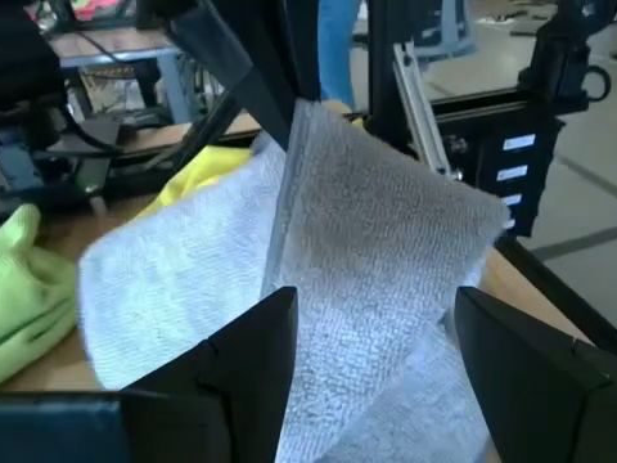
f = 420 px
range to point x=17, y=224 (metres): 0.34
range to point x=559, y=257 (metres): 1.48
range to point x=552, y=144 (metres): 0.51
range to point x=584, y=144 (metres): 2.16
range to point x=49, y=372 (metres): 0.26
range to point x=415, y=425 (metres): 0.19
